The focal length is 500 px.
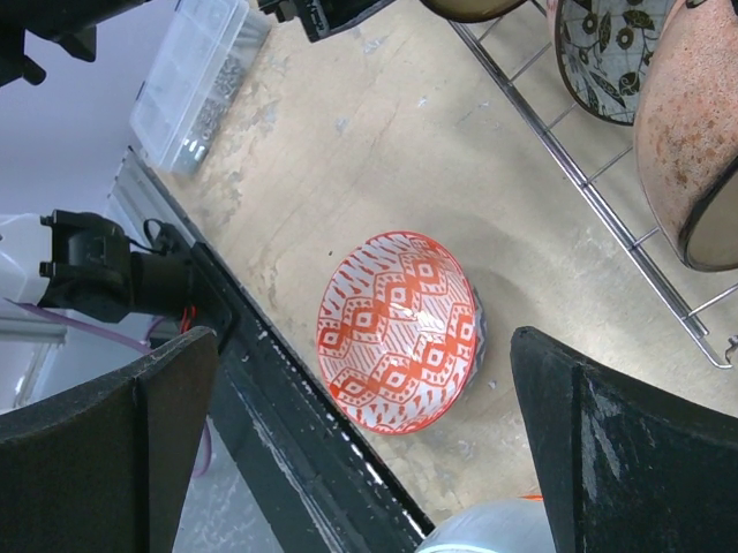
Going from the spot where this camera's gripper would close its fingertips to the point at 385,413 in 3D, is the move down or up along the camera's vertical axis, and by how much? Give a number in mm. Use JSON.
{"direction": "down", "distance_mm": 65}

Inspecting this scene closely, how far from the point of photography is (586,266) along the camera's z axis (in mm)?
278

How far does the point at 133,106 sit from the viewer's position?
697 mm

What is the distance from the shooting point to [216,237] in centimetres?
54.1

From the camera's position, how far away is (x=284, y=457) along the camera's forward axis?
1.336 ft

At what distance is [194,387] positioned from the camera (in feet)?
0.424

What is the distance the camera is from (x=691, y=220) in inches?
5.26

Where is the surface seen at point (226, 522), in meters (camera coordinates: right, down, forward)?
(-0.128, 0.221, 0.442)

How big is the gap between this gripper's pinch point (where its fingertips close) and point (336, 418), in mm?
251

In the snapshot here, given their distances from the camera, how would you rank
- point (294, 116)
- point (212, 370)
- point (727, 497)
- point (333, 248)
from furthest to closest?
1. point (294, 116)
2. point (333, 248)
3. point (212, 370)
4. point (727, 497)

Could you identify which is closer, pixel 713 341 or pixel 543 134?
pixel 713 341

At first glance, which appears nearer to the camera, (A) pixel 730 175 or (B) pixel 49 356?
(A) pixel 730 175

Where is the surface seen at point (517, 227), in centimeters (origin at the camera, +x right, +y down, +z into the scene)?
(9.1, -3.0, 30.9)

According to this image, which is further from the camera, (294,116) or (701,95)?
(294,116)

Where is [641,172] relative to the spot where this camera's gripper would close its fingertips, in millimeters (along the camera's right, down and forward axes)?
(86, -50, 6)

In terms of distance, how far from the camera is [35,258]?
403 millimetres

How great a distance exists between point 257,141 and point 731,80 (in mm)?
458

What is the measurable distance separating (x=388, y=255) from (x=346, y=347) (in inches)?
2.68

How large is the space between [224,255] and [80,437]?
46.0cm

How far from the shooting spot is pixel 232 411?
0.462 metres

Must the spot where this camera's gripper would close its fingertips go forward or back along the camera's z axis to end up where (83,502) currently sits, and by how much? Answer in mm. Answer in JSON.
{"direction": "back", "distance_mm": 70}

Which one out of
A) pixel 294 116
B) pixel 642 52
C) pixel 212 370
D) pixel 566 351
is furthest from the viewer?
pixel 294 116

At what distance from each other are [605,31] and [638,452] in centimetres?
21.1

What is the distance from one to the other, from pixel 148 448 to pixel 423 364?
239mm

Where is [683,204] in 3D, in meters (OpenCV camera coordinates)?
(0.084, -0.019, 0.133)

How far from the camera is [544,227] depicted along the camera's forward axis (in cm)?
29.8
